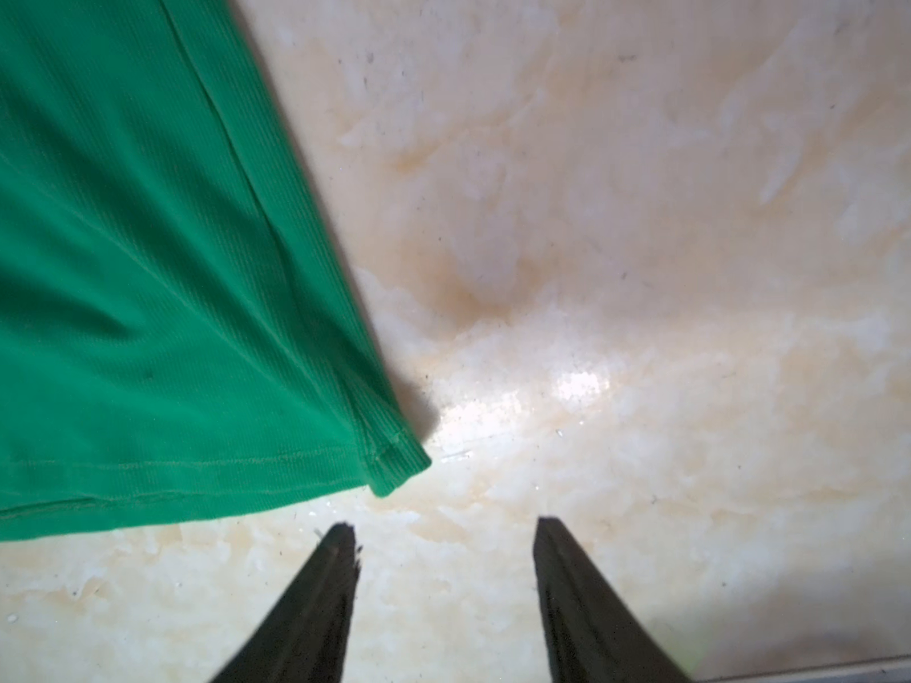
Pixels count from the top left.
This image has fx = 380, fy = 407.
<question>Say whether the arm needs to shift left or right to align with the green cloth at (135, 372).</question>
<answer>Left</answer>
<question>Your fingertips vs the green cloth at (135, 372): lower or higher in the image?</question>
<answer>Lower</answer>
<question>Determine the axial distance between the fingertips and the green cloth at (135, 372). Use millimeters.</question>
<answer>~76 millimeters</answer>
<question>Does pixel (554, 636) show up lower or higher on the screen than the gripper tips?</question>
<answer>Lower</answer>
